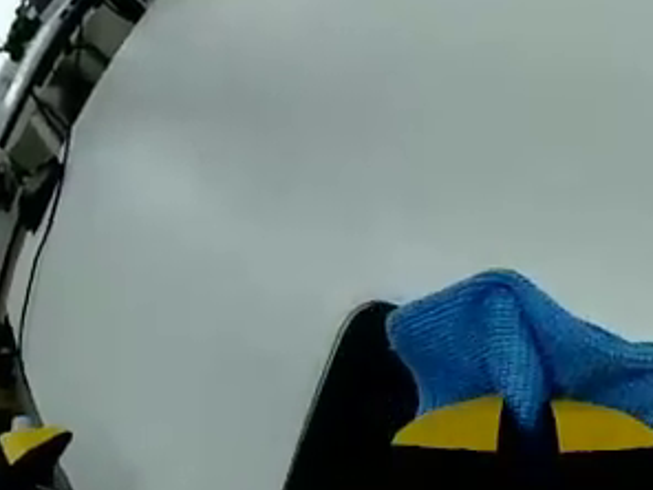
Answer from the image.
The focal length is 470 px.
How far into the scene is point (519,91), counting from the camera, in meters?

0.17 meters

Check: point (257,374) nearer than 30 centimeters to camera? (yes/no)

yes

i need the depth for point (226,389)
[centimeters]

22 centimeters

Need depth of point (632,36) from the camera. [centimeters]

15 centimeters

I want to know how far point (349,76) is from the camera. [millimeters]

243 millimeters

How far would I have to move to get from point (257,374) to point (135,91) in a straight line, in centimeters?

37 centimeters

